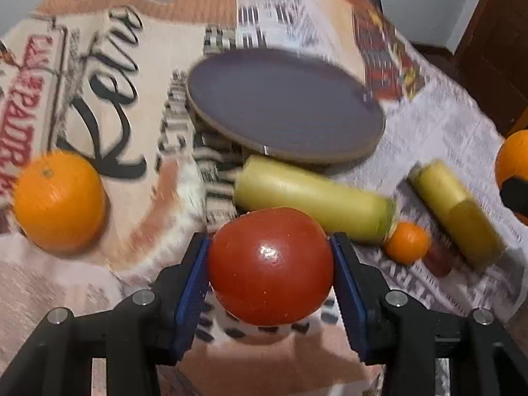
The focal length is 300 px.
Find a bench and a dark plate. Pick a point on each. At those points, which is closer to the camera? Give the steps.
Bench: pixel (458, 121), depth ≈ 33.1 cm
Dark plate: pixel (286, 107), depth ≈ 28.7 cm
Compare the depths: 28.7 < 33.1
Answer: dark plate
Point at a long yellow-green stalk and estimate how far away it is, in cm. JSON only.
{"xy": [311, 200], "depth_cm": 19.3}
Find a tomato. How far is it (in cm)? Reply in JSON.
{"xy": [271, 264], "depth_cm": 9.5}
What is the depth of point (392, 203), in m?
0.196
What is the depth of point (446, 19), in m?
1.734
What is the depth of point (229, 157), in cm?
23.9
